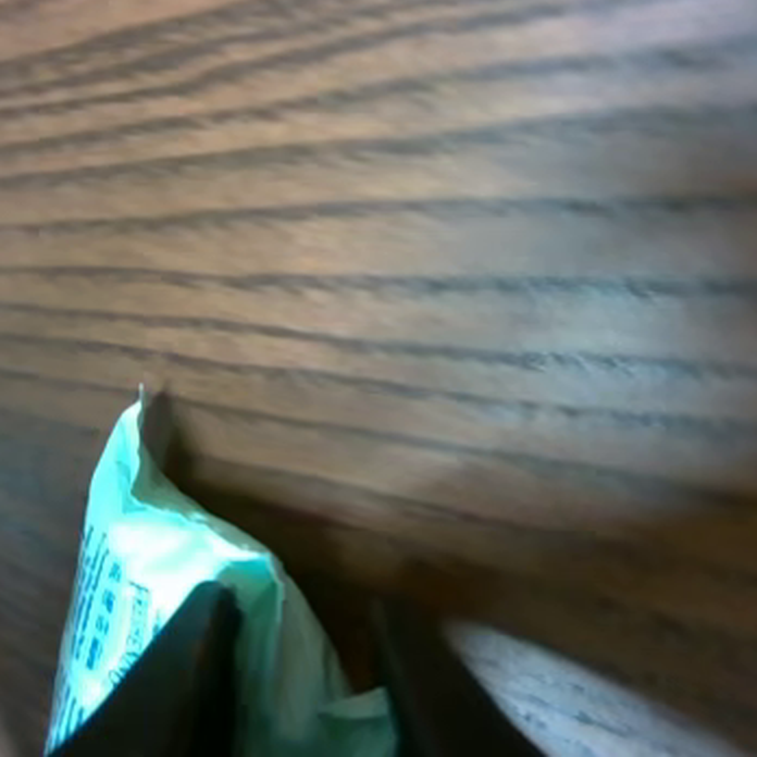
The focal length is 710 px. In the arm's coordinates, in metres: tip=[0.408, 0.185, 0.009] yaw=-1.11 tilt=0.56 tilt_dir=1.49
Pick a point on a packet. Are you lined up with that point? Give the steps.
Packet: at (159, 547)
Where the gripper would land: (310, 622)
Gap right in the picture ≈ -0.021 m
Gap up in the picture ≈ 0.008 m
Picture right, in the arm's axes = (cos(yaw), sin(yaw)) = (cos(-1.11), sin(-1.11)) = (0.445, -0.896)
Picture up, in the arm's axes = (-sin(yaw), cos(yaw)) = (0.896, 0.445)
Move = gap right × picture right + gap up × picture up = -0.021 × (0.445, -0.896) + 0.008 × (0.896, 0.445) = (-0.002, 0.022) m
New position = tip + move = (0.408, 0.185) + (-0.002, 0.022) = (0.406, 0.207) m
Distance to move = √((-0.002)² + 0.022²) = 0.022 m
Lined up (within 0.02 m)? 0.022 ≥ 0.02, so no
